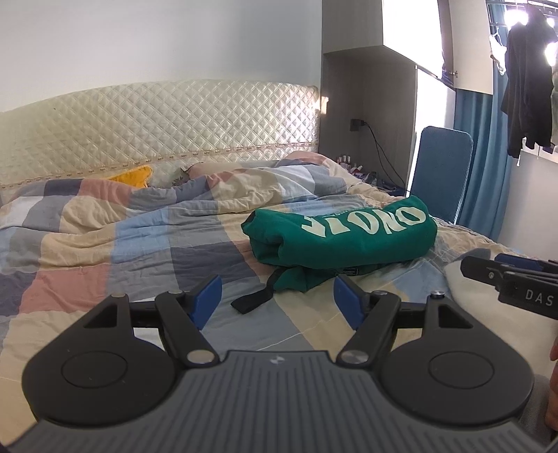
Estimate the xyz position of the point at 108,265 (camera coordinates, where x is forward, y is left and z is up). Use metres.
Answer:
(0.564, 0.439, -0.115)

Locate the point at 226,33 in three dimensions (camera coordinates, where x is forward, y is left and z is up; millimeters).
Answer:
(1184, 299, 1048)

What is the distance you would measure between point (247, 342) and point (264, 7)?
1.708 metres

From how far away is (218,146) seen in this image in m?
1.274

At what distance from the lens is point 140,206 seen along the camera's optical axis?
78.7cm

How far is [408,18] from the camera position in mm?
1115

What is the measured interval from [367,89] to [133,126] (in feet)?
5.003

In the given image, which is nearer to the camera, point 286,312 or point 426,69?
point 286,312

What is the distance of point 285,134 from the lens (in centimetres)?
145.5

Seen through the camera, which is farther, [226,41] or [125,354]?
[226,41]

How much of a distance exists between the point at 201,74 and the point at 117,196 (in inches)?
32.62

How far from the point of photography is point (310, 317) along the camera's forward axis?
44.5 cm

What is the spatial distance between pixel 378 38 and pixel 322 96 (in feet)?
1.854

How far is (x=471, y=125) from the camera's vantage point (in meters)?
1.660

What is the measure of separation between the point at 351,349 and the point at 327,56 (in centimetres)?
180.0

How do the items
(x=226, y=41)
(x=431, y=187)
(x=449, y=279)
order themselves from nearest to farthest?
(x=449, y=279)
(x=226, y=41)
(x=431, y=187)

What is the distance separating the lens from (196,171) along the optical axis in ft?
3.827

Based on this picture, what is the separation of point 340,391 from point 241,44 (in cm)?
161.0

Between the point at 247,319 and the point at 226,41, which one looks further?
the point at 226,41

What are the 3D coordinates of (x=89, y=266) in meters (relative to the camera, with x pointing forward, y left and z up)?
(0.545, 0.495, -0.121)

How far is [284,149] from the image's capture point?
1479mm

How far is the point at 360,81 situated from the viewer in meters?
1.643

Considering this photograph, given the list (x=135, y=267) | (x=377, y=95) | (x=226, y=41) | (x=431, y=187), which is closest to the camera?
(x=135, y=267)
